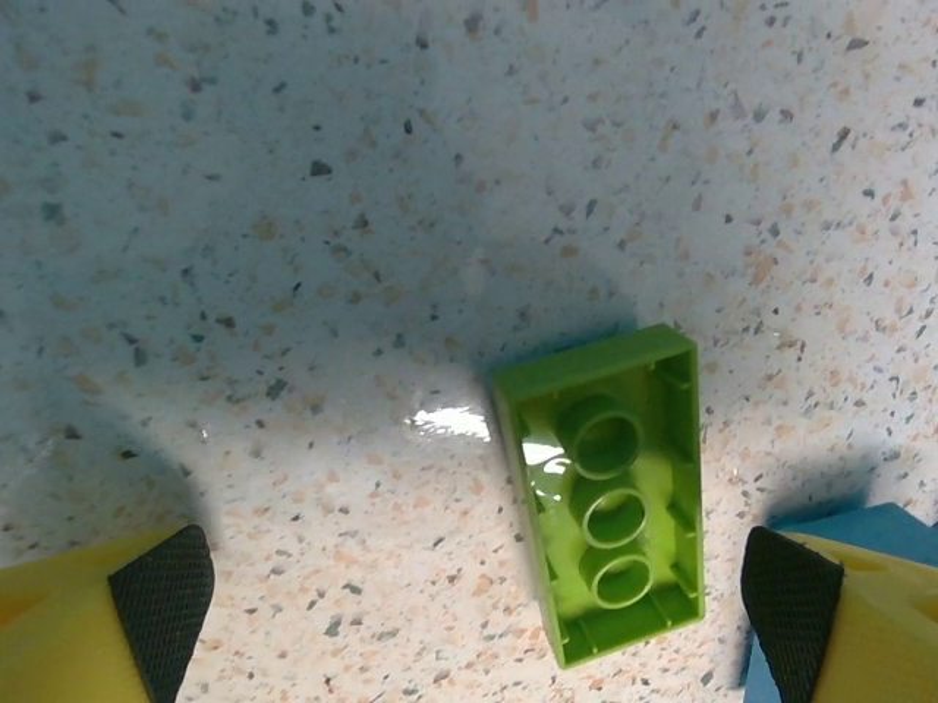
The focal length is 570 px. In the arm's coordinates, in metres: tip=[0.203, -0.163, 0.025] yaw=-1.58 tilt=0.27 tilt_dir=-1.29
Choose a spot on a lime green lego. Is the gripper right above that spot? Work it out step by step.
Lime green lego: at (608, 491)
Where the gripper would land: (455, 500)
Offset right in the picture ~ 0.025 m
Offset up in the picture ~ 0.007 m
Picture right, in the arm's axes = (cos(yaw), sin(yaw)) = (cos(-1.58), sin(-1.58)) = (-0.009, -1.000)
Picture up, in the arm's axes = (-sin(yaw), cos(yaw)) = (1.000, -0.009)
Move = offset right * picture right + offset up * picture up = 0.025 * (-0.009, -1.000) + 0.007 * (1.000, -0.009) = (0.007, -0.025) m
New position = tip + move = (0.203, -0.163) + (0.007, -0.025) = (0.210, -0.188) m
Distance to move = sqrt(0.007**2 + (-0.025)**2) = 0.026 m
Lined up (within 0.02 m)? 0.026 >= 0.02, so no
